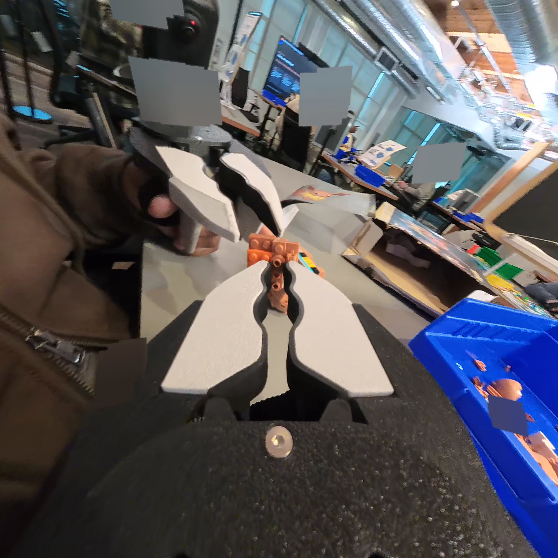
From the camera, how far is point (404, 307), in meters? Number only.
0.401
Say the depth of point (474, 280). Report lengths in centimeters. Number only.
46.1
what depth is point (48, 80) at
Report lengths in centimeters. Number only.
246.9
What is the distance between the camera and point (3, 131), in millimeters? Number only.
149
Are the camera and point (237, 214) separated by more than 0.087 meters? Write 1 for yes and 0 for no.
1
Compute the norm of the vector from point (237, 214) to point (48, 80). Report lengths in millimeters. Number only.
3874
